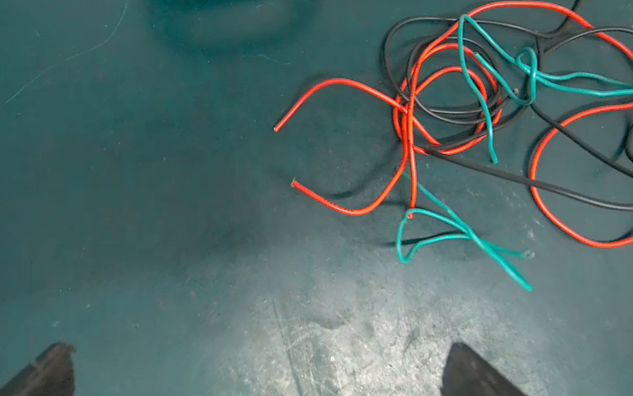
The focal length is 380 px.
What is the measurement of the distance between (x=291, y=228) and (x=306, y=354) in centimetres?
7.3

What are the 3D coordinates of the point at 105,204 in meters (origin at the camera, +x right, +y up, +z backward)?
(-0.139, -0.005, -0.230)

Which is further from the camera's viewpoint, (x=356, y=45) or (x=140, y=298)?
(x=356, y=45)

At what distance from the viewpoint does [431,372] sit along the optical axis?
0.263 metres

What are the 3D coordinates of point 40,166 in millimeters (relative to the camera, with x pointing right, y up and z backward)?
(-183, 18, -223)

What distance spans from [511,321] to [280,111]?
0.197 m

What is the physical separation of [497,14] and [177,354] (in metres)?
0.316

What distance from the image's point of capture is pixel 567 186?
0.957 ft

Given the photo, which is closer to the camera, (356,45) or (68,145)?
(68,145)

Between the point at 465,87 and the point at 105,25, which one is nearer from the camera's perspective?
the point at 105,25

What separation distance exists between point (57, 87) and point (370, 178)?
0.223 metres

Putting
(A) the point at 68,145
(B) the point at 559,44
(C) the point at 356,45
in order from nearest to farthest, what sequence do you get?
1. (A) the point at 68,145
2. (C) the point at 356,45
3. (B) the point at 559,44

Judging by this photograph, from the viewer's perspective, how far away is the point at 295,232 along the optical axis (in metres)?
0.253

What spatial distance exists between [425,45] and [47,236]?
0.942 feet

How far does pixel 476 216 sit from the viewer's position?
0.277m

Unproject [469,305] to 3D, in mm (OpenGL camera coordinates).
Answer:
(95, -63, -271)

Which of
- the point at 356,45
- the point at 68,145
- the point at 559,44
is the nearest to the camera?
the point at 68,145

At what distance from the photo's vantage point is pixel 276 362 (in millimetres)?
244

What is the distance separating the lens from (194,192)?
0.242 m

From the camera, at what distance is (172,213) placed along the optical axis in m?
0.238

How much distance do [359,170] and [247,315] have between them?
4.54 inches

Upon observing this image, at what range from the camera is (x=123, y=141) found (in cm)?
23.4

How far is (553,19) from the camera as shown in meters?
0.302
